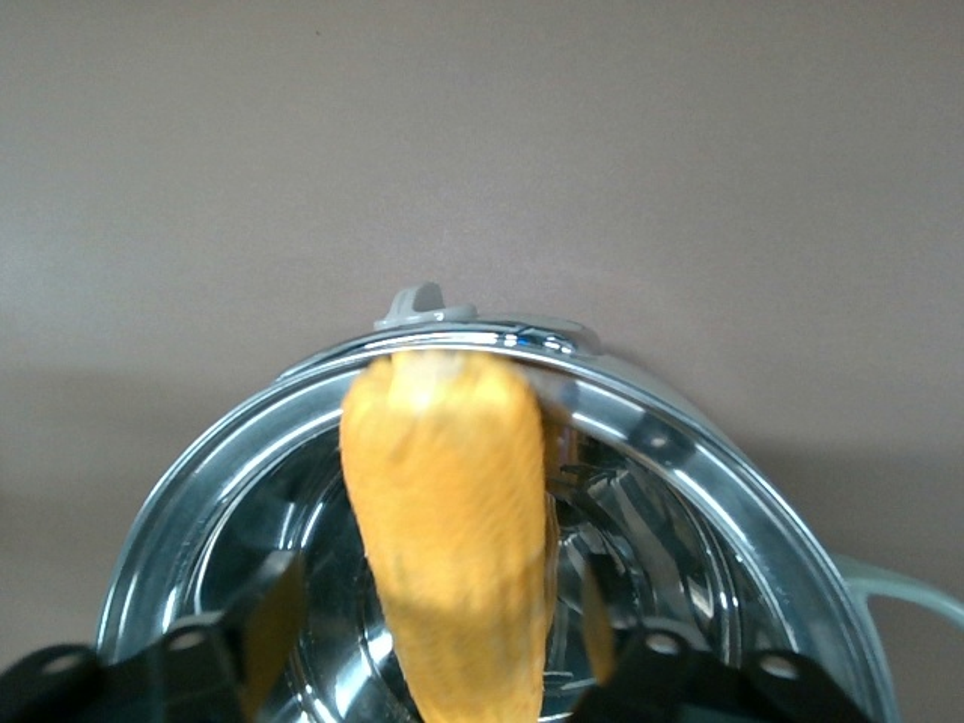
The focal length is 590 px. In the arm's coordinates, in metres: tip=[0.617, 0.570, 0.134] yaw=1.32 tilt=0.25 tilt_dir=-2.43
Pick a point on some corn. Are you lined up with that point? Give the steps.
Corn: pixel (445, 527)
Going straight down, the gripper lands at: (447, 576)
Error right in the image ≈ 0.005 m
Error up in the image ≈ 0.018 m
Image right, in the arm's axes = (cos(yaw), sin(yaw)) = (cos(1.32), sin(1.32)) = (0.248, 0.969)
Image up, in the arm's axes = (-sin(yaw), cos(yaw)) = (-0.969, 0.248)
Move = error right × image right + error up × image up = 0.005 × (0.248, 0.969) + 0.018 × (-0.969, 0.248) = (-0.016, 0.009) m
New position = tip + move = (0.617, 0.570) + (-0.016, 0.009) = (0.601, 0.579) m
Length of the move = √((-0.016)² + 0.009²) = 0.018 m
Lined up (within 0.02 m)? 0.018 < 0.02, so yes
